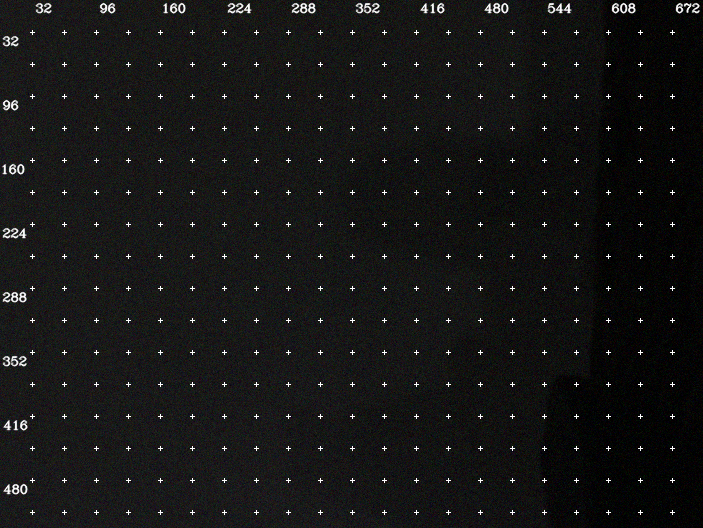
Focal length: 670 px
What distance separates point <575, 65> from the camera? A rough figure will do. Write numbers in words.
nineteen centimetres
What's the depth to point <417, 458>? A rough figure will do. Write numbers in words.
twenty centimetres
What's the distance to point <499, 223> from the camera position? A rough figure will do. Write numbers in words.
nineteen centimetres
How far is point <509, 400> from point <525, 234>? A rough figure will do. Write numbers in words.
five centimetres
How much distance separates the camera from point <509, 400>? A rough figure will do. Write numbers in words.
twenty centimetres
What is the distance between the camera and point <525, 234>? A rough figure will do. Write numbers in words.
nineteen centimetres
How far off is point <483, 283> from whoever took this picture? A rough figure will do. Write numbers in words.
nineteen centimetres
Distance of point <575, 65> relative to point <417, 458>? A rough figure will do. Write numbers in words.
twelve centimetres
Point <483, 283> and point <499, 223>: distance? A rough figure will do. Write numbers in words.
two centimetres
